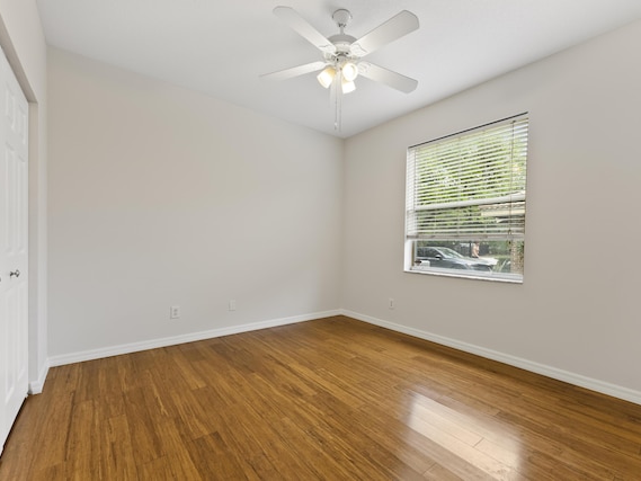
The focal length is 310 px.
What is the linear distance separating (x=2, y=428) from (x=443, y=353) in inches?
129

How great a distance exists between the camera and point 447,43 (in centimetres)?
245

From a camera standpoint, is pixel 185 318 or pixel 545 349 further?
pixel 185 318

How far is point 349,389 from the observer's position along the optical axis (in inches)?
95.1

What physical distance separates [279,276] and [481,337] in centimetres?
247

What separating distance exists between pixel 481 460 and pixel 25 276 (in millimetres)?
3030

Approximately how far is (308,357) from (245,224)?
1774 mm

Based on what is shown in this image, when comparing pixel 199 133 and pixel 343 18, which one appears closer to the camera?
pixel 343 18

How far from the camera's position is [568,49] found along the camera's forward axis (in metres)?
2.45

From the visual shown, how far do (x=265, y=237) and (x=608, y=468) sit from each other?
355cm

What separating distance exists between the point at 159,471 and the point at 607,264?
318cm

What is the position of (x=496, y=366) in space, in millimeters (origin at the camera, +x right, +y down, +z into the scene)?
(1609, 1152, 2796)

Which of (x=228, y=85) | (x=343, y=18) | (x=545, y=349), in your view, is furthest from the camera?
(x=228, y=85)

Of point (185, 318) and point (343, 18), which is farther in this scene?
point (185, 318)

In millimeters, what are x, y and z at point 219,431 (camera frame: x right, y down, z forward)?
(-599, 1143, 1906)

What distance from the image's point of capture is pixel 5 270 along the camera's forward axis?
177 cm

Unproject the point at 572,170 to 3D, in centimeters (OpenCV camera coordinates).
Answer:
(205, -56, 245)

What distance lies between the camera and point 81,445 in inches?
71.1

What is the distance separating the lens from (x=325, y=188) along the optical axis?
4634 mm

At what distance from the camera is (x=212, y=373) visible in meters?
2.73

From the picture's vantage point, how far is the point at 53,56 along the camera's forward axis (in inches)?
112

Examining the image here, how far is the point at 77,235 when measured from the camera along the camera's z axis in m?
2.96

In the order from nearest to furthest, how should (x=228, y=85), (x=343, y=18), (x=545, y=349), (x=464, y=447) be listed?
(x=464, y=447), (x=343, y=18), (x=545, y=349), (x=228, y=85)
